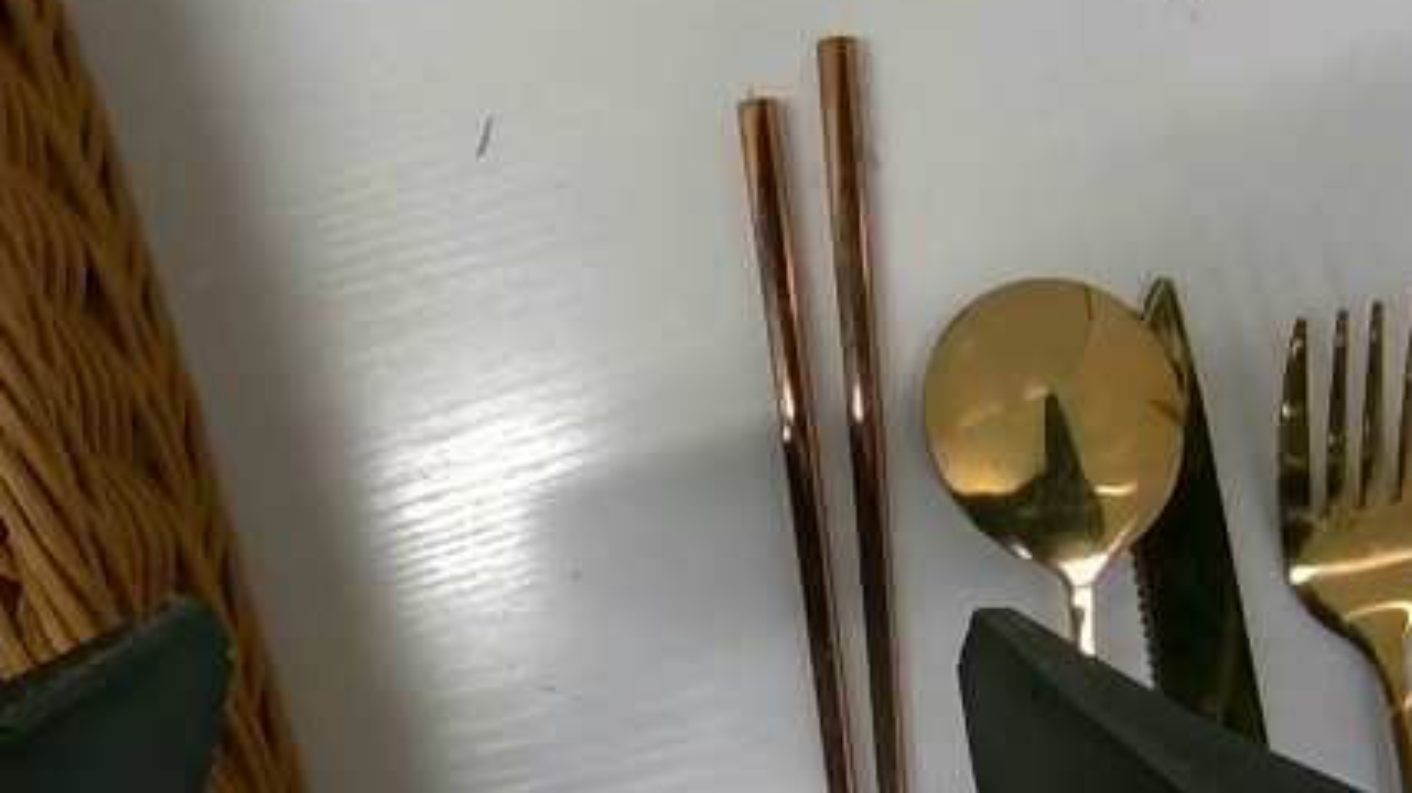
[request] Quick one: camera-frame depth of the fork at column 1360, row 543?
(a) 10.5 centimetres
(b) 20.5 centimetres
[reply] b
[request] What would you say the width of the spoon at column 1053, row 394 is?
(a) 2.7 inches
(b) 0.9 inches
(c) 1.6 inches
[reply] c
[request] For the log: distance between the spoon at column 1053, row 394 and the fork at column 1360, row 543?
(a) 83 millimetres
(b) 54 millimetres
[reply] b
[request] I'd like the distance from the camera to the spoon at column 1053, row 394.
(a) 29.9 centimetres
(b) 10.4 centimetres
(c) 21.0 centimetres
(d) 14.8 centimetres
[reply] c
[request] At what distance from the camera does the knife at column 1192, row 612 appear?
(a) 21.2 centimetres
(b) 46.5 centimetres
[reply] a
